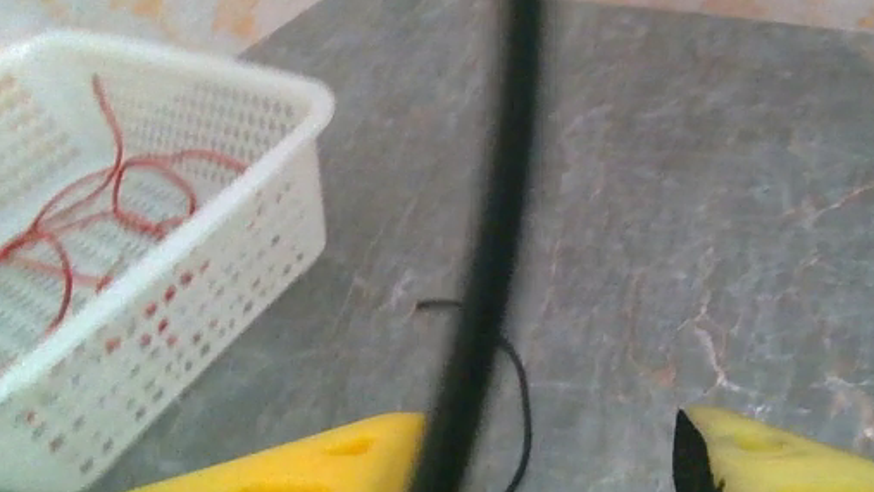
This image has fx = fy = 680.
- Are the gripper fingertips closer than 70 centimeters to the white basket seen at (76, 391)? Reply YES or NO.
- YES
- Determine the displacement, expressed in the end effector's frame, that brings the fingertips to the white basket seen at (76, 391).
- left by 20.5 centimeters, down by 13.5 centimeters, forward by 15.7 centimeters
